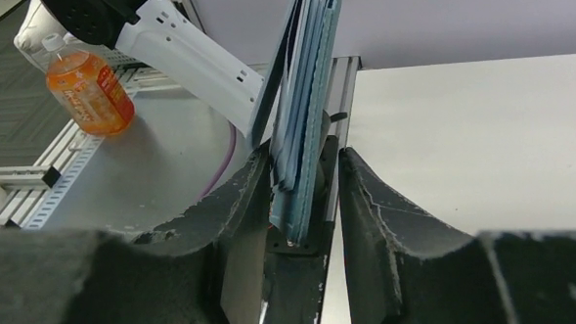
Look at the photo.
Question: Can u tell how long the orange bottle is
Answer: 203 millimeters.

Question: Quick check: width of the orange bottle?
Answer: 101 millimeters.

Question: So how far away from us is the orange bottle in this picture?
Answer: 706 millimeters.

